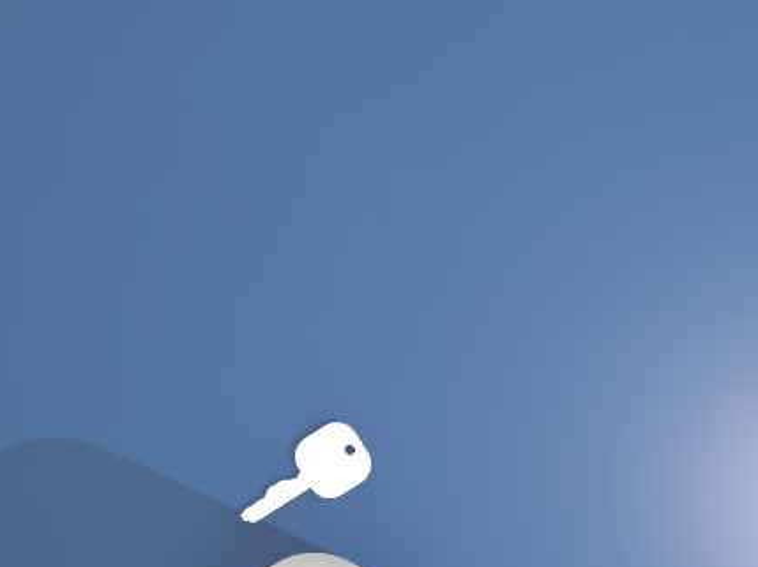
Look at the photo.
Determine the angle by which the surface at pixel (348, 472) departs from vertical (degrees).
90°.
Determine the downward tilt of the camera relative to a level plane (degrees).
86°.
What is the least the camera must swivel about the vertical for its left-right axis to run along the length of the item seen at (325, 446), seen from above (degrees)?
33°.
